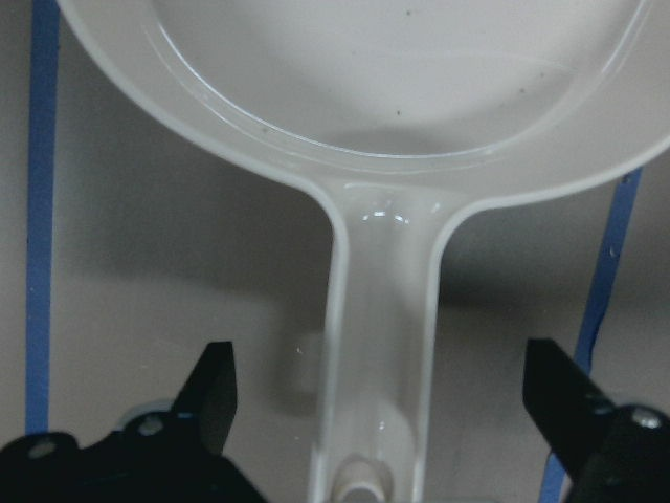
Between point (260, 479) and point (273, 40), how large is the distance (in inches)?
7.10

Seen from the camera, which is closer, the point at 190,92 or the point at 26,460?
the point at 26,460

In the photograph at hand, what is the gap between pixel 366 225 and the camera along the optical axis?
5.87 inches

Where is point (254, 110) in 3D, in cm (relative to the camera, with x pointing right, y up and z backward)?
(-3.2, 5.3, -18.5)

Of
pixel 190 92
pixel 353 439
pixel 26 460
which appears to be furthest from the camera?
pixel 190 92

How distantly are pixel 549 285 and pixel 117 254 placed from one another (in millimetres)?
183

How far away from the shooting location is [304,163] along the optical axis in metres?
0.167

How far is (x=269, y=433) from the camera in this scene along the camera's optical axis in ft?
0.682

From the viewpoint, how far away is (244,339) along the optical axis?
20.4 centimetres

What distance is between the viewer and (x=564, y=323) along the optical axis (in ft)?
0.699

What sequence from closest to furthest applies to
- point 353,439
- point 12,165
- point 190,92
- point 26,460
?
1. point 26,460
2. point 353,439
3. point 190,92
4. point 12,165

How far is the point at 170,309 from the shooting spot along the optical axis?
0.663 ft

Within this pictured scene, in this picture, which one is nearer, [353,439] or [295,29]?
[353,439]

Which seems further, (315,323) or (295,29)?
(315,323)

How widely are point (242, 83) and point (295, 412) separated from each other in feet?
0.447

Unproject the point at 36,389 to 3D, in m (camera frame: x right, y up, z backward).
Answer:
(-0.127, -0.058, -0.202)

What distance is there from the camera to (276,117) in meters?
0.186

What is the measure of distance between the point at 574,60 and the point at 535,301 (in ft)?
0.324

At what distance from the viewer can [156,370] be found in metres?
0.204

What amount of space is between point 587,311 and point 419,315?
0.108m

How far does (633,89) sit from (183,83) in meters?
0.157

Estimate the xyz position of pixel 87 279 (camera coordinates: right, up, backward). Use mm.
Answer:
(-104, -12, -199)

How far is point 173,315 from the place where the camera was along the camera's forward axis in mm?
202
